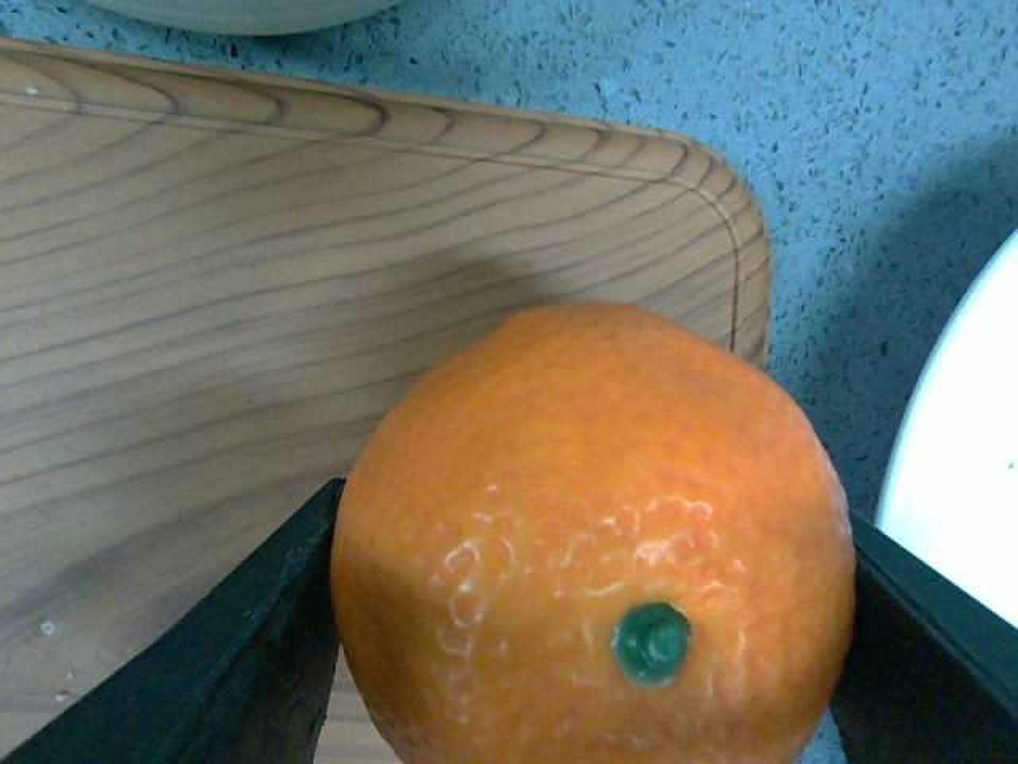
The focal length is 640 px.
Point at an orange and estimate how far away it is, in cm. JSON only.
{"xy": [595, 557], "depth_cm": 6.4}
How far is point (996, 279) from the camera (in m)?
0.131
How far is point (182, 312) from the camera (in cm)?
12.1
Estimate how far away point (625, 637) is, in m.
0.064
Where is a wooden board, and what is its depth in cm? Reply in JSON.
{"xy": [242, 255], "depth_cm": 12.3}
